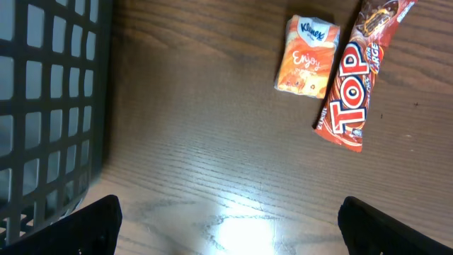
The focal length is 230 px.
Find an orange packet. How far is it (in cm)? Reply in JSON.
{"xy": [312, 34], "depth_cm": 22.3}
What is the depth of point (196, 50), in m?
0.266
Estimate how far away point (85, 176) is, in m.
0.249
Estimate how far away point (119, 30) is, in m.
0.270
